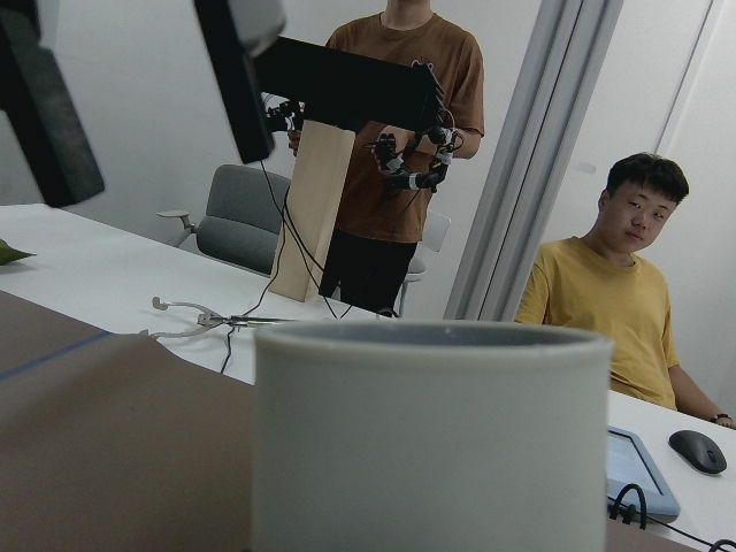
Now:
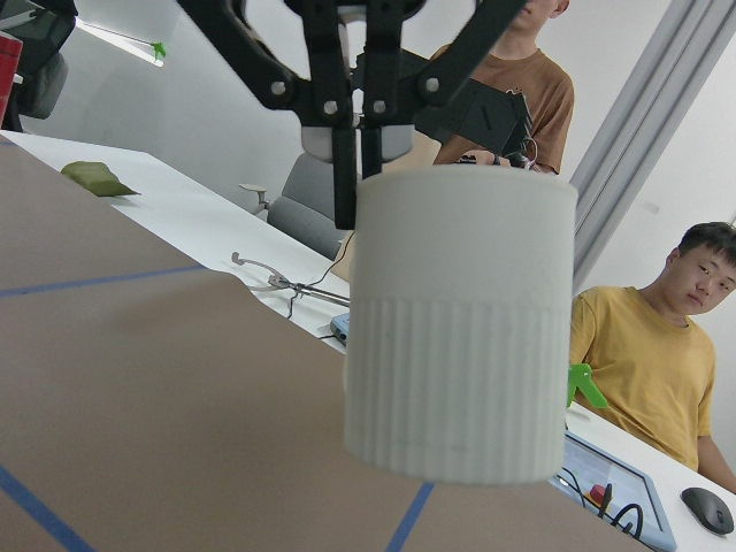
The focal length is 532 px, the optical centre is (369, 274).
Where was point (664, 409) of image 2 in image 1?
[631, 352]
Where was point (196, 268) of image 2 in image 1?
[98, 338]
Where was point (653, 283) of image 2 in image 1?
[592, 229]
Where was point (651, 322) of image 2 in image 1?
[601, 268]
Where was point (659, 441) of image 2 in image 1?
[634, 384]
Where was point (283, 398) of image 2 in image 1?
[220, 482]
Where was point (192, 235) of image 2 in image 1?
[103, 288]
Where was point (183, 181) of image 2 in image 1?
[87, 227]
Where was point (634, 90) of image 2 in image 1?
[543, 42]
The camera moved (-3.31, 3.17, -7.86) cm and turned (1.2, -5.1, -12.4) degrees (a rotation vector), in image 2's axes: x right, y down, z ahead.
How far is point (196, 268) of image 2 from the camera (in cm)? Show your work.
Match in image 1: (98, 338)
Lens distortion: small
With the camera's turn undone = (98, 338) rotated by (-1.2, 5.1, 12.4) degrees = (146, 294)
Disparity in x = 146 - 196 = -50 px
Pixels from centre = 146 - 369 = -223 px
Depth = (focal length * move right - pixels from centre * move ahead) / disparity = (532 * (-3.31) - (-223) * (-7.86)) / (-50) = (-1760.92 - 1752.78) / (-50) = -3513.7 / (-50) = 70.3 cm
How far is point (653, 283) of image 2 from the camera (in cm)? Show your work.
Match in image 1: (592, 229)
Lens distortion: small
With the camera's turn undone = (592, 229) rotated by (-1.2, 5.1, 12.4) degrees = (653, 295)
Disparity in y = 295 - 283 = 12 px
Pixels from centre = 295 - 274 = 21 px
Depth = (focal length * move down - pixels from centre * move ahead) / disparity = (532 * 3.17 - 21 * (-7.86)) / 12 = (1686.44 - (-165.06)) / 12 = 1851.5 / 12 = 154.3 cm
